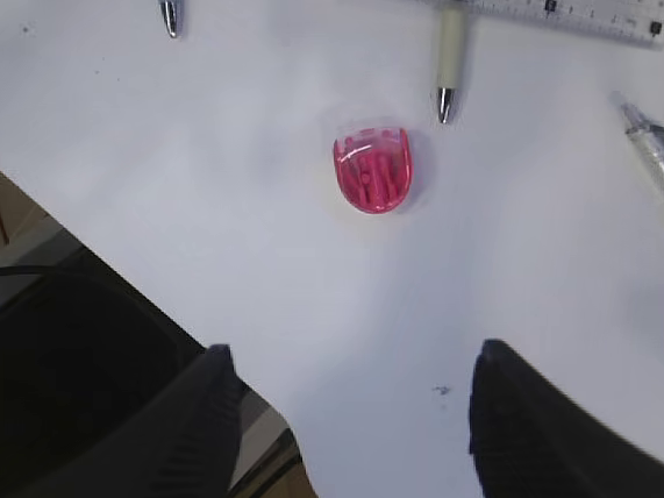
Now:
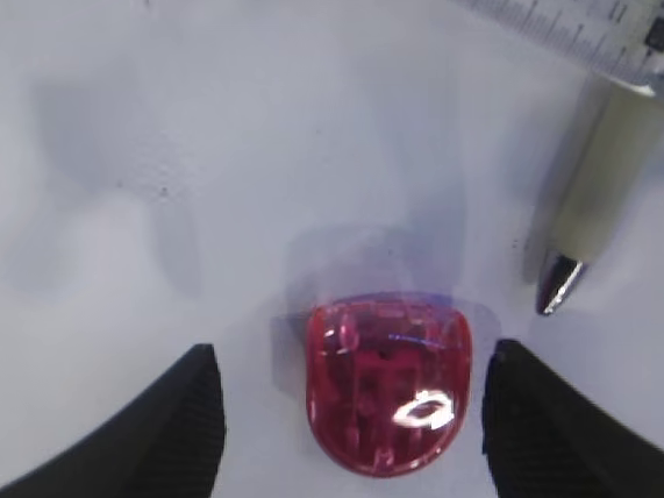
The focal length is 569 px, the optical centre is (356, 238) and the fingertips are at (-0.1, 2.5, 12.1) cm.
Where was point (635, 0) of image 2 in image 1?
out of view
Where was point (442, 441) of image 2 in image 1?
[406, 187]
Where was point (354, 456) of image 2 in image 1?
[365, 205]
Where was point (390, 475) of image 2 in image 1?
[383, 209]
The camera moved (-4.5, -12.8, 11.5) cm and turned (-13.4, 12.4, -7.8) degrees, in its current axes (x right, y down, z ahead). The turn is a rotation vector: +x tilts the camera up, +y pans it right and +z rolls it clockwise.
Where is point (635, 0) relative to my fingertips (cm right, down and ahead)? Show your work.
Same point in image 1: out of view, so can't triangulate
Estimated depth: about 10.7 cm
Right of the camera = (x - centre x) * depth / focal length = (635 - 356) * 10.7 / 569 = 5.2 cm
Down from the camera = (y - centre y) * depth / focal length = (0 - 238) * 10.7 / 569 = -4.5 cm
From the fingertips = (right, down, depth) - fingertips = (5.2, -4.5, 10.7) - (-0.1, 2.5, 12.1) = (5.3, -7.0, -1.4) cm
Between the fingers? no
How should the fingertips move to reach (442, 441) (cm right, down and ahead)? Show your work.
Same point in image 1: (406, 187)
Lens distortion: small
With the camera's turn undone = (406, 187) rotated by (13.4, -12.4, 7.8) degrees = (298, 46)
Parallax in y = 46 - 441 = -395 px
Pixels from centre = 46 - 238 = -192 px
Depth = (focal length * move down - pixels from centre * move ahead) / parallax = (569 * (-12.8) - (-192) * 11.5) / (-395) = (-7283.2 - (-2208)) / (-395) = -5075.2 / (-395) = 12.8 cm
Right of the camera = (x - centre x) * depth / focal length = (442 - 356) * 12.8 / 569 = 1.9 cm
Down from the camera = (y - centre y) * depth / focal length = (441 - 238) * 12.8 / 569 = 4.6 cm
From the fingertips = (right, down, depth) - fingertips = (1.9, 4.6, 12.8) - (-0.1, 2.5, 12.1) = (2.0, 2.1, 0.7) cm
Between the fingers? no
